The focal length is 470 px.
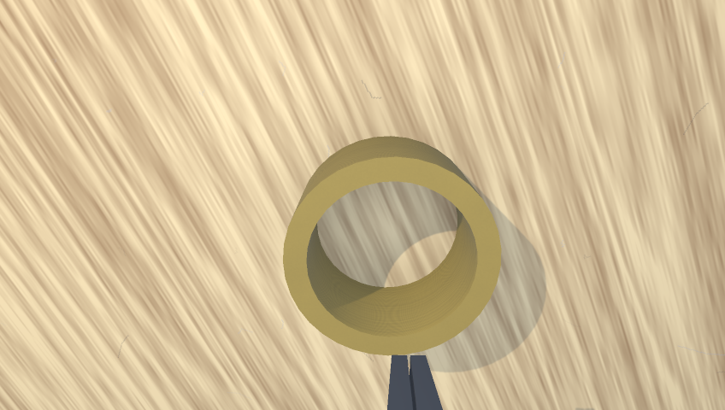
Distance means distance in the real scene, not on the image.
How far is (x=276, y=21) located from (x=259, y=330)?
171mm

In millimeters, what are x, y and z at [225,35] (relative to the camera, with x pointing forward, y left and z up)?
(223, 66, 81)

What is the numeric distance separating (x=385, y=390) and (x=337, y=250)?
98mm

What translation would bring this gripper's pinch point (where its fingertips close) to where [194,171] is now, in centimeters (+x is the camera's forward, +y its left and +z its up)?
(12.0, 10.0, 6.4)

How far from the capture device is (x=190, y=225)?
0.254 metres

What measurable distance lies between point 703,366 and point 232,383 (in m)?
0.285

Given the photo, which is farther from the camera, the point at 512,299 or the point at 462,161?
the point at 512,299

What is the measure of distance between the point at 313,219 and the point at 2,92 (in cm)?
17.3

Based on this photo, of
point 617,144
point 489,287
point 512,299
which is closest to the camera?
point 489,287

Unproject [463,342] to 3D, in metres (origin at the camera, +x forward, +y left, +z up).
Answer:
(0.277, -0.060, -0.081)

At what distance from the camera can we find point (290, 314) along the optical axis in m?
0.272

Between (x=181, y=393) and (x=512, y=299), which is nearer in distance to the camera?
(x=512, y=299)

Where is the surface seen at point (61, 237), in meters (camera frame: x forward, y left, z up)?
(0.257, 0.165, -0.018)

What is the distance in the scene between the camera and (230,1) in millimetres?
218

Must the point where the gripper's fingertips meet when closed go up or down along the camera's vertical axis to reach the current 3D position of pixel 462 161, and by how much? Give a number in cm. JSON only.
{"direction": "up", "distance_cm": 6.9}

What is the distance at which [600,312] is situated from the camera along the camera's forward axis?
270mm

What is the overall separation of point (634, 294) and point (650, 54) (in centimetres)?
13.1

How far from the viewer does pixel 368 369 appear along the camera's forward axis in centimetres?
28.3

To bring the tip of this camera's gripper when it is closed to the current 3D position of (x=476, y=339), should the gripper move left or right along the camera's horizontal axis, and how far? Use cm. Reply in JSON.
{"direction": "right", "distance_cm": 5.5}

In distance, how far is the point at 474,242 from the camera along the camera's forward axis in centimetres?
20.7

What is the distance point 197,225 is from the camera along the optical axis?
254mm

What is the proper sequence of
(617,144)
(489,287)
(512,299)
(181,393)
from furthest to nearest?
(181,393) > (512,299) > (617,144) > (489,287)

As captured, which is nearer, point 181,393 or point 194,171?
point 194,171

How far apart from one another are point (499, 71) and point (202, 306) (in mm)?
206

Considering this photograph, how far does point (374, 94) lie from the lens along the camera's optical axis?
23.1 centimetres

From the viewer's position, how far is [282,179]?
0.806 feet

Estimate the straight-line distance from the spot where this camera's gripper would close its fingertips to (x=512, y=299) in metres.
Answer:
0.161
